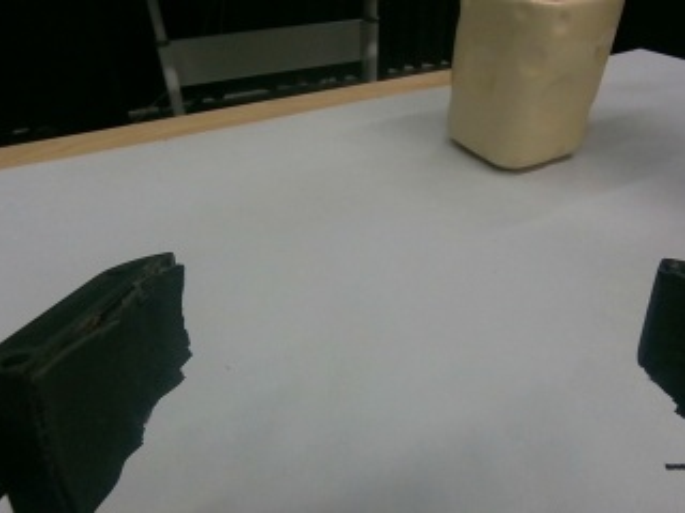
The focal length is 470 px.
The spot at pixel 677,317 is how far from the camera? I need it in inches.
approximately 3.1 in
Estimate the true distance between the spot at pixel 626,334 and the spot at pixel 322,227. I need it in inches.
approximately 6.7 in
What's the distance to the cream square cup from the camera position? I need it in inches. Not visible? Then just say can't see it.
approximately 11.2 in
